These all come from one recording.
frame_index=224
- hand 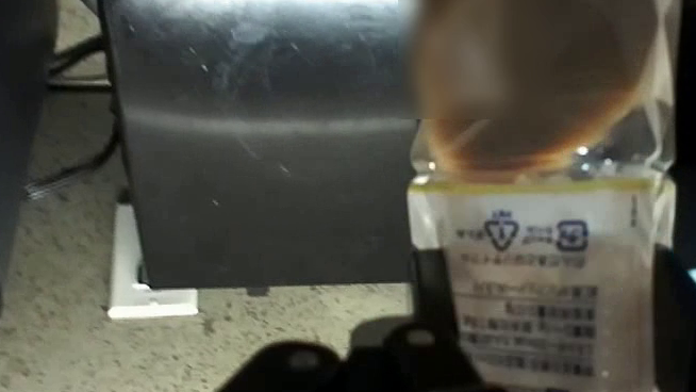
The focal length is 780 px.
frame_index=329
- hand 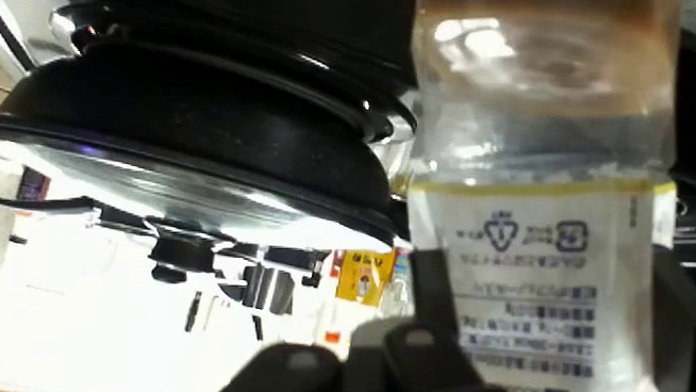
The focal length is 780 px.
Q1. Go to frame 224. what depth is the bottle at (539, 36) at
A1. Approx. 15.8 cm

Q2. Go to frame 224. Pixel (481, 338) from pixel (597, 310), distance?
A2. Approx. 2.4 cm

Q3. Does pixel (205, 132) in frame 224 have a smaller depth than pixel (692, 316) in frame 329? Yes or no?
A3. No

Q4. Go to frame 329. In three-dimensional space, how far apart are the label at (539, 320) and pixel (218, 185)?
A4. Approx. 27.6 cm

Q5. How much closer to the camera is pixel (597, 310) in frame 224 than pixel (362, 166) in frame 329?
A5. 31.9 cm

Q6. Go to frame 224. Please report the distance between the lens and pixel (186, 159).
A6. Approx. 49.3 cm

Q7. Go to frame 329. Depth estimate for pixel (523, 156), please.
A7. Approx. 15.8 cm

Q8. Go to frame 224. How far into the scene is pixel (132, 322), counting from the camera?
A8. Approx. 66.7 cm

